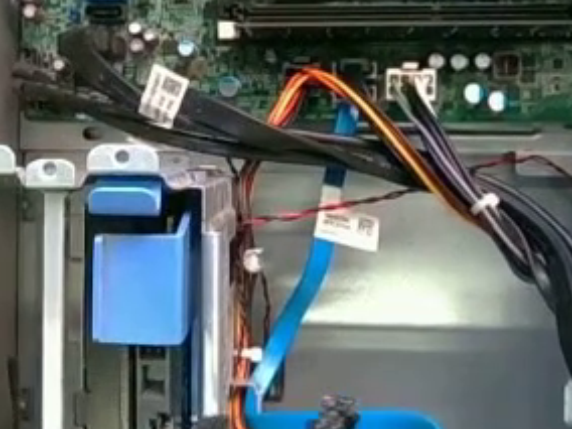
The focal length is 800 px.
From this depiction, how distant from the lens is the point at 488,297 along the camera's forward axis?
349mm

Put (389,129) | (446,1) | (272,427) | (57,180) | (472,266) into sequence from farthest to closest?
(472,266)
(446,1)
(389,129)
(272,427)
(57,180)

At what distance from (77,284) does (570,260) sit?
0.152m

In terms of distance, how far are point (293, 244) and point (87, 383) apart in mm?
158

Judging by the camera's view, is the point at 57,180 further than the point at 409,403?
No

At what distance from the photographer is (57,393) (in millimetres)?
195

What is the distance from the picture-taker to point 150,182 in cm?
19.0

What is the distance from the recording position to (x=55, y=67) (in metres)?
0.314

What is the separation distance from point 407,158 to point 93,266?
125 mm

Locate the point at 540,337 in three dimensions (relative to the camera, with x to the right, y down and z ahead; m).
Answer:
(0.106, 0.051, 0.350)

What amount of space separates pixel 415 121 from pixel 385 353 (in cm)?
11.4

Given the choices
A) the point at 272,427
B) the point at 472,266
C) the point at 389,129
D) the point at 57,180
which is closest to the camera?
the point at 57,180

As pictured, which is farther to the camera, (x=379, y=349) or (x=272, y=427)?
(x=379, y=349)

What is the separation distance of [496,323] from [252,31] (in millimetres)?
160

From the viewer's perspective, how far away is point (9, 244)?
1.090 ft

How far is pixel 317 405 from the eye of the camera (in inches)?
13.83

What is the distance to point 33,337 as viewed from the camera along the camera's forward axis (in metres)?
0.347

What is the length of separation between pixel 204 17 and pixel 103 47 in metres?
0.045

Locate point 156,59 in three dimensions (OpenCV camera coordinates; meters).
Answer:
(-0.054, -0.064, 0.322)

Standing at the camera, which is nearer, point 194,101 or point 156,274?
point 156,274

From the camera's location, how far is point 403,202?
0.346 metres

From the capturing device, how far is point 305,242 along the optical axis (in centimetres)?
34.5

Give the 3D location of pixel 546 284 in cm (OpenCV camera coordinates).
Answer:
(8.1, 2.2, 26.1)
